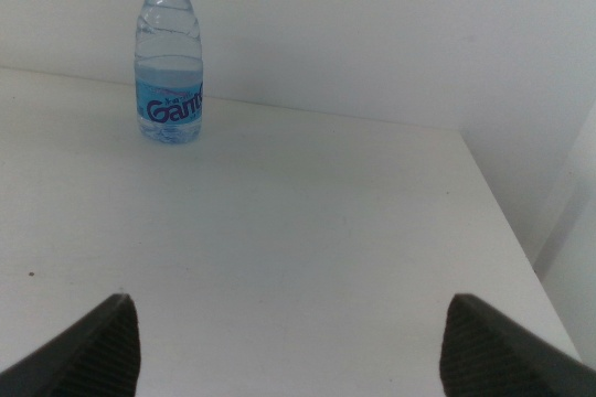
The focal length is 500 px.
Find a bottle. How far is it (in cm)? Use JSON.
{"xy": [168, 36], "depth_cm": 45.9}
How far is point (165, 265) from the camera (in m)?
0.364
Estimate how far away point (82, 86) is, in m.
0.612
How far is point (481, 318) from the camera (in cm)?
10.1
